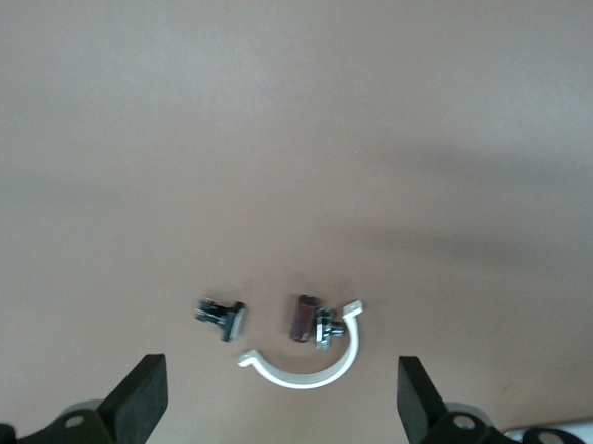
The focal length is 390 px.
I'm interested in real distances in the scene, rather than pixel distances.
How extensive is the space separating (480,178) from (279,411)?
0.459m

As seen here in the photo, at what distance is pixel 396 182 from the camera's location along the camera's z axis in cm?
50.4

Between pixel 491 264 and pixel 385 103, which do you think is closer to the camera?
pixel 385 103

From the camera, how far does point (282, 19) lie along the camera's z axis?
46.0 cm

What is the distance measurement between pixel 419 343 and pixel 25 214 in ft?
1.929

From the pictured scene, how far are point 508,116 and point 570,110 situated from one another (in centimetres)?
7.3

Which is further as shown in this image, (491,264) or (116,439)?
(491,264)

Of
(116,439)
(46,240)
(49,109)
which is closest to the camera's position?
(116,439)

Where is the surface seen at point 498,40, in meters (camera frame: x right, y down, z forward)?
(0.235, -0.211, 0.450)

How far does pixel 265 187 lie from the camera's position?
0.518m

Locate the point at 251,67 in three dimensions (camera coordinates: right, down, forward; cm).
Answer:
(-5.4, -18.7, 47.7)

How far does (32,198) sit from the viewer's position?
0.543 m

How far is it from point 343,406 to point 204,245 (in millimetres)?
332

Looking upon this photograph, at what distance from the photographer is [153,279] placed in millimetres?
566

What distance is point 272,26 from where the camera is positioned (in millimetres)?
463

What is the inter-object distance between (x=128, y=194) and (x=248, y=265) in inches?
7.39

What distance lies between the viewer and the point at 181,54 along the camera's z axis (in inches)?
18.82

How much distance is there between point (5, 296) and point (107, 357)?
0.173 metres

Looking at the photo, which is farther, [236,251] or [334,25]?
[236,251]

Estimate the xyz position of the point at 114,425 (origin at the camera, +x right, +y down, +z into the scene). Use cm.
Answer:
(-5.3, 6.0, 11.5)

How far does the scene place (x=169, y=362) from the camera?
0.604 metres

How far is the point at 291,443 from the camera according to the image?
2.077 ft

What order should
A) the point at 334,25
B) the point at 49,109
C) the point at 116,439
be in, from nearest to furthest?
1. the point at 116,439
2. the point at 334,25
3. the point at 49,109
